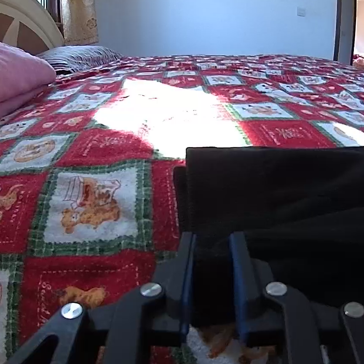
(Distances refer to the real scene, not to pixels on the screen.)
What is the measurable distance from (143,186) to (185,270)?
0.111m

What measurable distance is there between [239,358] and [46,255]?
0.134 meters

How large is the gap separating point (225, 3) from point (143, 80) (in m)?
1.975

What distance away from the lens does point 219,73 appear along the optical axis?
627 millimetres

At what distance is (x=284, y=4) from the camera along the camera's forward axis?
6.252ft

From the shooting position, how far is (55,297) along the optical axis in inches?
5.16

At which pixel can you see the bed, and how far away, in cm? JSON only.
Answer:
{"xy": [90, 182], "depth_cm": 19.8}

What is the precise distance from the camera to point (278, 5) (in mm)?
1913

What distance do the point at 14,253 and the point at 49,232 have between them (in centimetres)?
3.3

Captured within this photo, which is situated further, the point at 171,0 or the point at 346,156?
the point at 171,0

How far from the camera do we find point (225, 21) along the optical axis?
79.39 inches

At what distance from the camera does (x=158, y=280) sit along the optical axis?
0.289 feet

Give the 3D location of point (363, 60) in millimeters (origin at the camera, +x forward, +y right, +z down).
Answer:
(3511, 3319, -2262)

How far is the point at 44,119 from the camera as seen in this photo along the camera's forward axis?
357 millimetres

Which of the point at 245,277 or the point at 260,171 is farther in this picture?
the point at 260,171

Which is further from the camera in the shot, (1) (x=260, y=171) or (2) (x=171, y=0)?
(2) (x=171, y=0)

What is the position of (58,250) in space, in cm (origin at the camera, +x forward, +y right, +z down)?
(15.5, -8.4, 4.5)

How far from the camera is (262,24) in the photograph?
2.027 metres
